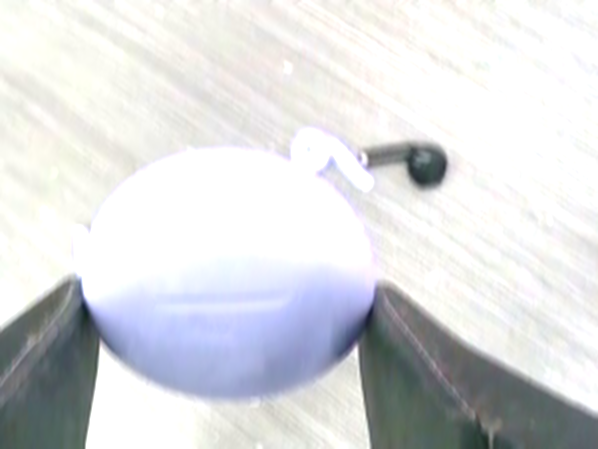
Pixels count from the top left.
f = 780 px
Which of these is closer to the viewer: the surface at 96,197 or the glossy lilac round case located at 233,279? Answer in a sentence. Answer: Of the surface at 96,197 and the glossy lilac round case located at 233,279, nearest the camera position is the glossy lilac round case located at 233,279.
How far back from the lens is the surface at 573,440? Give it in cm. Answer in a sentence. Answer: Relative to the camera, the surface at 573,440 sits at a depth of 7.6 centimetres.
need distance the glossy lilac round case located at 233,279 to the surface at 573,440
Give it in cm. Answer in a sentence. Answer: From the glossy lilac round case located at 233,279 to the surface at 573,440 it is 5.8 centimetres.
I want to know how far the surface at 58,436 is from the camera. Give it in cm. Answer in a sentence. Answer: From where the picture was taken, the surface at 58,436 is about 11.7 centimetres away.
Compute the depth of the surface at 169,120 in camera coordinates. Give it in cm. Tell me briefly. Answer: The depth of the surface at 169,120 is 31.3 centimetres.
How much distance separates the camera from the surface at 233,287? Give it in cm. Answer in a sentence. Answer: From the lens, the surface at 233,287 is about 12.0 centimetres away.
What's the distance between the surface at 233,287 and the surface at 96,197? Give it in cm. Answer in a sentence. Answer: A straight line from the surface at 233,287 to the surface at 96,197 would be 20.0 centimetres long.
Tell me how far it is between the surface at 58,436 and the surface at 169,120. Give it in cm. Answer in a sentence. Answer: Going straight from the surface at 58,436 to the surface at 169,120 covers 21.1 centimetres.
